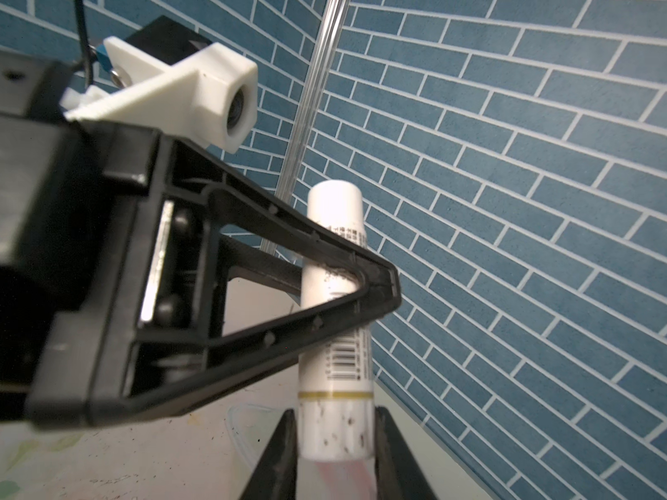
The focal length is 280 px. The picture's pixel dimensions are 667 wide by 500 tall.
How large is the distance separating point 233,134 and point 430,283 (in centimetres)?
48.6

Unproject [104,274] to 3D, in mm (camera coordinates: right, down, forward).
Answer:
(-46, 5, 57)

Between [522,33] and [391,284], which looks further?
[522,33]

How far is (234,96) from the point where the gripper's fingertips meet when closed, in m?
0.132

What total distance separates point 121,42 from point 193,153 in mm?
72

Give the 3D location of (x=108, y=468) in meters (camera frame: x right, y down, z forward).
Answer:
(-0.257, 0.233, 0.309)

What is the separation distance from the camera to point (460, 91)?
0.501 metres

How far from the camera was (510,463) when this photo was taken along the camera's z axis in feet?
1.545

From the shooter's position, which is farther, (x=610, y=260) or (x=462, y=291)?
(x=462, y=291)

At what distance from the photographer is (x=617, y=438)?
1.264ft

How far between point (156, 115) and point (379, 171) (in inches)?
21.21

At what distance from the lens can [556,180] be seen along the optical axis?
42.3cm

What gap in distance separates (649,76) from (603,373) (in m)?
0.368

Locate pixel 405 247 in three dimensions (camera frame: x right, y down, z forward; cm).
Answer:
(14.7, -0.3, 57.7)

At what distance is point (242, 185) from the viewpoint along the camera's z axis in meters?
0.083

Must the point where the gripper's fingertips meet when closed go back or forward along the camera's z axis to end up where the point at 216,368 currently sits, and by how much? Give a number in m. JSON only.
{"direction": "back", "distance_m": 0.031}

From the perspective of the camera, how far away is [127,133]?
0.071 m

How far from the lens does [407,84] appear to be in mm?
561

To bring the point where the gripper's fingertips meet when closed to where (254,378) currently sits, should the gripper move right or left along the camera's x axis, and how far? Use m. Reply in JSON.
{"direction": "left", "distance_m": 0.028}

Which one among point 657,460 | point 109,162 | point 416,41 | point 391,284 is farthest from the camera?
point 416,41

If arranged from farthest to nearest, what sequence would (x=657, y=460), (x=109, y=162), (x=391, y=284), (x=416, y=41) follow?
(x=416, y=41), (x=657, y=460), (x=391, y=284), (x=109, y=162)

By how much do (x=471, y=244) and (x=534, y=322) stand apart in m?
0.148

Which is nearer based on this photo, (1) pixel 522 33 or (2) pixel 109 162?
(2) pixel 109 162

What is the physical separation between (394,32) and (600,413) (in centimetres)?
69.5

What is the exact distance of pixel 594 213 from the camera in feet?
1.301

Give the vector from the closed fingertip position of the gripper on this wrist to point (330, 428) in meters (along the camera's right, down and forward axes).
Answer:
(0.001, -0.007, -0.014)

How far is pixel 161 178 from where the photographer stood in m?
0.069
